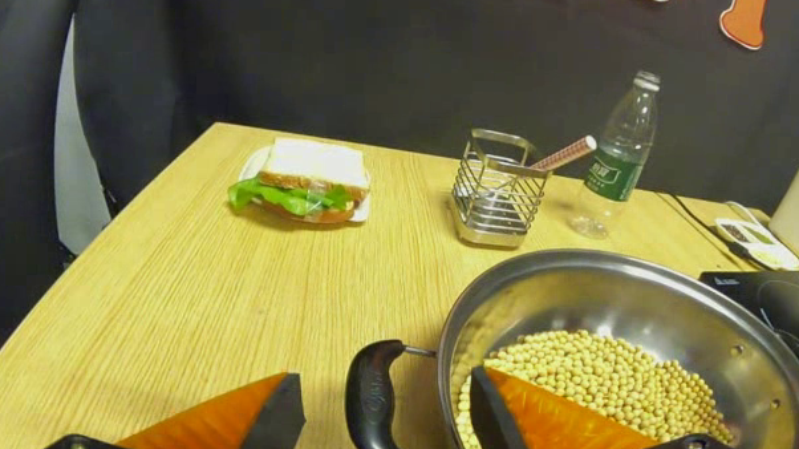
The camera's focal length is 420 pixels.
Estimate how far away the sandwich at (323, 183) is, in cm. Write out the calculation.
Physical span ≈ 10.6 cm
Endpoints: (259, 172), (368, 192)
Span in the image = sqrt((368 - 259)^2 + (192 - 172)^2) = 111 px
Depth = focal length * physical span / span in the image = 420 * 10.6 / 111 = 40.1 cm
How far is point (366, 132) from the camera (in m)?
0.750
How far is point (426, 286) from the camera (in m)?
0.349
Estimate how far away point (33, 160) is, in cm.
54.1
